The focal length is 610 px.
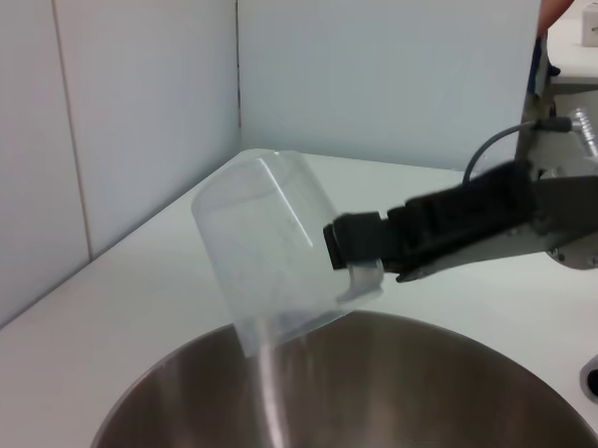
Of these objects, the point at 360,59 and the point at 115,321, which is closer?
the point at 115,321

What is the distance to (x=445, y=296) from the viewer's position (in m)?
0.542

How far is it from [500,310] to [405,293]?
0.079 meters

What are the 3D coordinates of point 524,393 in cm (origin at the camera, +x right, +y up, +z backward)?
(10.7, -8.1, -29.6)

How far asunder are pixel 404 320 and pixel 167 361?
12.8cm

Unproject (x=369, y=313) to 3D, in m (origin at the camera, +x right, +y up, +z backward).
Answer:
(0.039, -0.050, -0.341)

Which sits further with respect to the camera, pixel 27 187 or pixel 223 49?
pixel 223 49

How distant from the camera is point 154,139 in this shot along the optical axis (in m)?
0.680

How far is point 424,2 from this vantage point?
0.771 meters

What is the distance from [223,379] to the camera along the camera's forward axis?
1.090 feet

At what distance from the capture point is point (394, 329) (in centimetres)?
33.8

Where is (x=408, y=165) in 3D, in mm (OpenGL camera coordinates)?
(151, 80, -845)

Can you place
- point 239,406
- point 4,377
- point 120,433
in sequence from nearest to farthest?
point 120,433
point 239,406
point 4,377

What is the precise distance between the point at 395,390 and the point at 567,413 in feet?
0.308

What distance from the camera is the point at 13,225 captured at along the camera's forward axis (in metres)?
0.491

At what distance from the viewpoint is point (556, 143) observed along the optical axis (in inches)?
65.27

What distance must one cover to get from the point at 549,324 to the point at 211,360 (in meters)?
0.307

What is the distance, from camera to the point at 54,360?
0.458 metres

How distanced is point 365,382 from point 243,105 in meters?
0.636

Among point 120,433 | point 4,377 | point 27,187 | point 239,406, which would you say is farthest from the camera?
point 27,187

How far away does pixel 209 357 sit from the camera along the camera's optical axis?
0.327 m

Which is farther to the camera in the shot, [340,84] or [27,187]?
[340,84]

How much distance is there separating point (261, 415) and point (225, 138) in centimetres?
58.4
